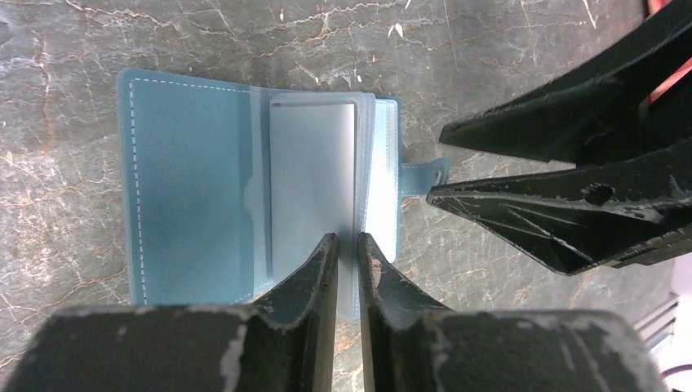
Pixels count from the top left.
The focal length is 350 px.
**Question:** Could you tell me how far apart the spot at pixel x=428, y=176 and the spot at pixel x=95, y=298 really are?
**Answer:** 6.9 inches

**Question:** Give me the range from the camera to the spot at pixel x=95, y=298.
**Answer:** 5.9 inches

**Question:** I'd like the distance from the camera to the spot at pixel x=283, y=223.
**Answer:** 6.9 inches

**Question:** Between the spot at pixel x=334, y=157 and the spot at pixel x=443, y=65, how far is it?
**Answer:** 5.3 inches

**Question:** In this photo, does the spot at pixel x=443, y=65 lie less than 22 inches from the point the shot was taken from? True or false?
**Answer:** True

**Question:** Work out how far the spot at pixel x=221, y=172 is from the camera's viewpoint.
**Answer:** 6.6 inches

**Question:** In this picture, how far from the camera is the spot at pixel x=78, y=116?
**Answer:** 5.5 inches

